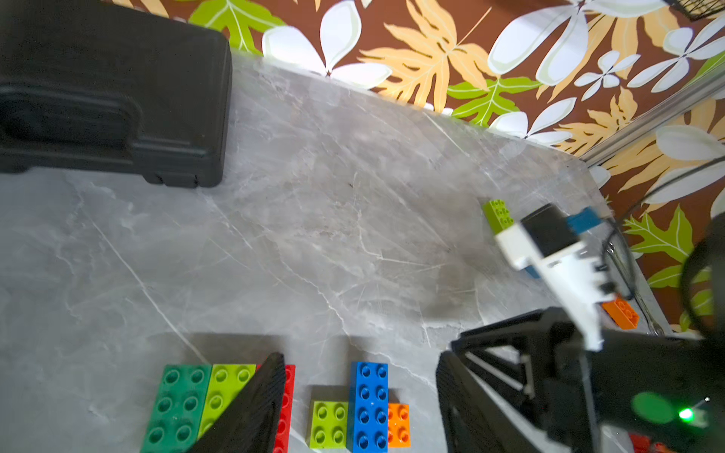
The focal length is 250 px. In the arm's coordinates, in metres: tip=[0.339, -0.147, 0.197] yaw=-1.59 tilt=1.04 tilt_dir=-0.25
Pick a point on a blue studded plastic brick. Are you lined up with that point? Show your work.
Blue studded plastic brick: at (366, 414)
Spot straight below the gripper: (292, 376)
Offset right in the picture ≈ 0.061 m
Offset up in the picture ≈ -0.028 m
Picture right, in the arm's axes = (cos(yaw), sin(yaw)) = (cos(-1.59), sin(-1.59)) = (-0.019, -1.000)
Picture up, in the arm's axes = (-sin(yaw), cos(yaw)) = (1.000, -0.019)
Move = offset right × picture right + offset up × picture up = 0.061 × (-0.019, -1.000) + (-0.028) × (1.000, -0.019) = (-0.029, -0.060) m
New position = tip + move = (0.339, -0.147) + (-0.029, -0.060) = (0.310, -0.207) m
Distance to move = √((-0.029)² + (-0.060)²) = 0.067 m
Lined up (within 0.02 m)? 0.067 ≥ 0.02, so no
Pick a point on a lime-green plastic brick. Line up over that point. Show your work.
Lime-green plastic brick: at (328, 433)
Spot straight below the gripper: (292, 376)
Offset right in the picture ≈ 0.034 m
Offset up in the picture ≈ -0.041 m
Picture right, in the arm's axes = (cos(yaw), sin(yaw)) = (cos(-1.59), sin(-1.59)) = (-0.019, -1.000)
Picture up, in the arm's axes = (-sin(yaw), cos(yaw)) = (1.000, -0.019)
Move = offset right × picture right + offset up × picture up = 0.034 × (-0.019, -1.000) + (-0.041) × (1.000, -0.019) = (-0.042, -0.033) m
New position = tip + move = (0.339, -0.147) + (-0.042, -0.033) = (0.297, -0.180) m
Distance to move = √((-0.042)² + (-0.033)²) = 0.053 m
Lined up to begin with (within 0.02 m)? 0.053 ≥ 0.02, so no
